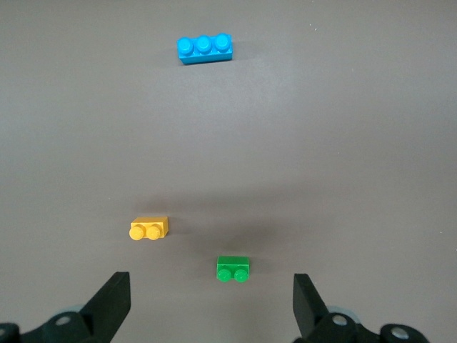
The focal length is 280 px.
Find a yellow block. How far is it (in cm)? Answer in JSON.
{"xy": [149, 228], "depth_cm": 51.4}
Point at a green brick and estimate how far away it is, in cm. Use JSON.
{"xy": [233, 268], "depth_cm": 53.4}
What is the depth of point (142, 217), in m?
0.562
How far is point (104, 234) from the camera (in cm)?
56.8
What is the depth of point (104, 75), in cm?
52.2
